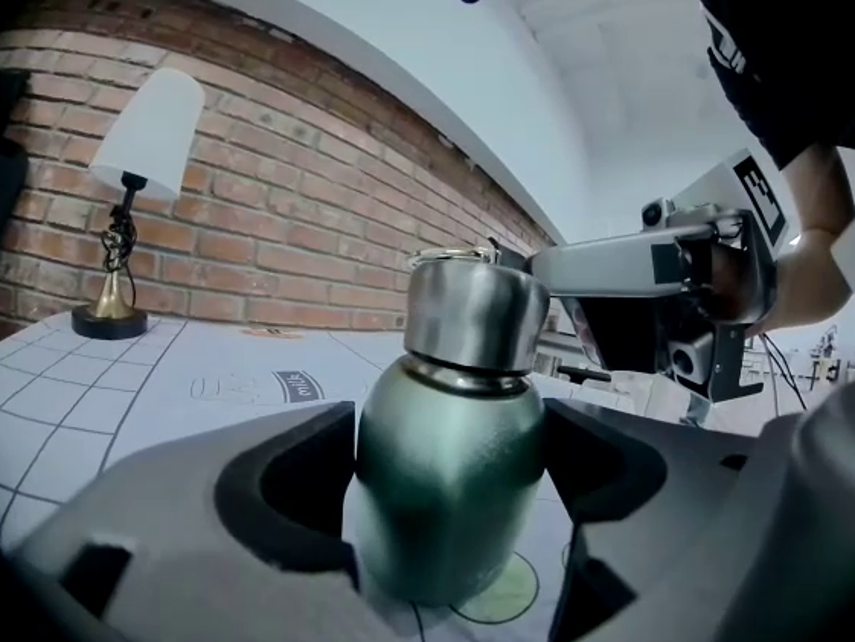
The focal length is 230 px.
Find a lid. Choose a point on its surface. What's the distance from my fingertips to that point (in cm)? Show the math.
Where the fingertips would meet: pixel (467, 396), depth ~ 11.0 cm
Lid: pixel (476, 307), depth ~ 7.3 cm
Forward = object depth - fingertip depth = 7.3 - 11.0 = -3.7 cm
Right of the fingertips ~ 0.0 cm
Down from the fingertips ~ -4.8 cm
Straight-line distance = sqrt(forward**2 + right**2 + down**2) = sqrt((-3.7)**2 + 0.0**2 + (-4.8)**2) = 6.1 cm
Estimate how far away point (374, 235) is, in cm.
60.1
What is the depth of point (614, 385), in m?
0.86
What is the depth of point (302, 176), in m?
0.44
